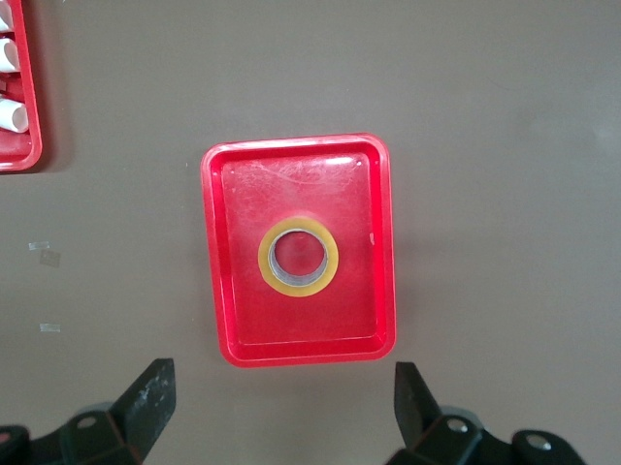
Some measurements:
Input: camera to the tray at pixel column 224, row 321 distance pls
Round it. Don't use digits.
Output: fifty-six centimetres
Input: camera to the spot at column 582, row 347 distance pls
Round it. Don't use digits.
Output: sixty centimetres
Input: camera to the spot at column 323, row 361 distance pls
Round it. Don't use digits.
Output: fifty-seven centimetres
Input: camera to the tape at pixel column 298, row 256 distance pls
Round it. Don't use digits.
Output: fifty-eight centimetres
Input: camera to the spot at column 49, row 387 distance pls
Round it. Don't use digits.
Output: sixty-one centimetres
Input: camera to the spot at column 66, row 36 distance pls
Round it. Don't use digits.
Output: fifty-four centimetres
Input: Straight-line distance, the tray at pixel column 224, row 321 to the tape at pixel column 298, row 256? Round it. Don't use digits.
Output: fifteen centimetres
